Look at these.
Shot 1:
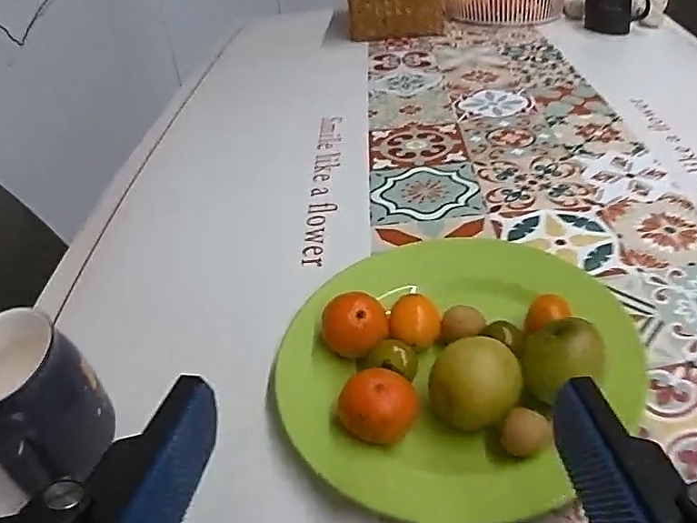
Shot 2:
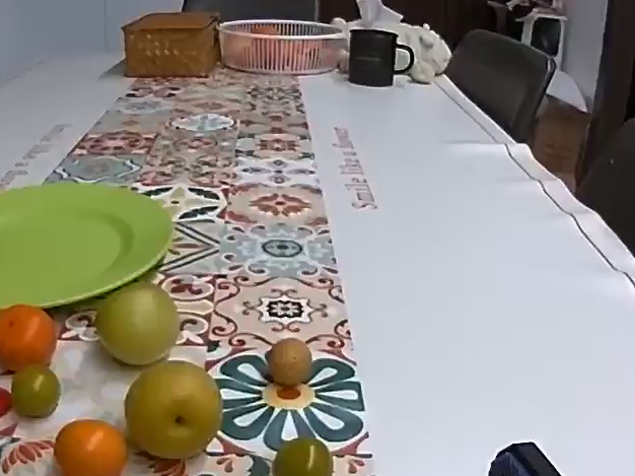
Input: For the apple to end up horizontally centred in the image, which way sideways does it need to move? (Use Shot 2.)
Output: Right.
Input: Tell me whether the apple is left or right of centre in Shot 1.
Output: Right.
